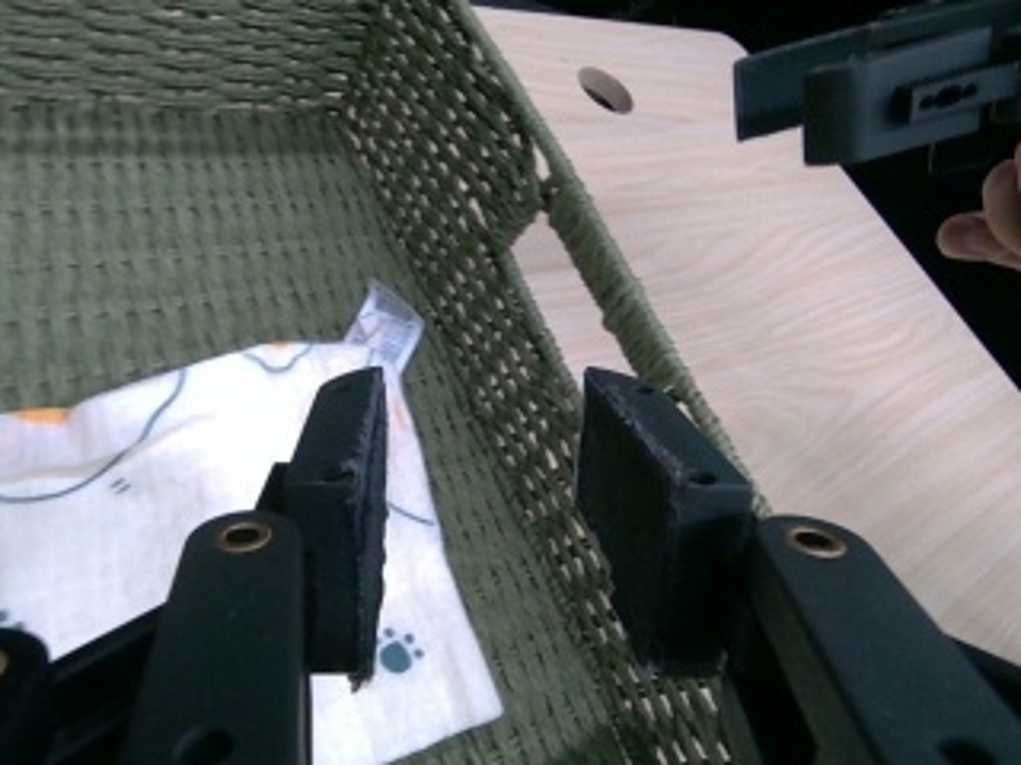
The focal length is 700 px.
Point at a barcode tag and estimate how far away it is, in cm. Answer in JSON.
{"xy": [387, 326], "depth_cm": 31.6}
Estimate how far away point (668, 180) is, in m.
0.50
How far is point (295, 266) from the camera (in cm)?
32.1
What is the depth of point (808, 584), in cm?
6.3
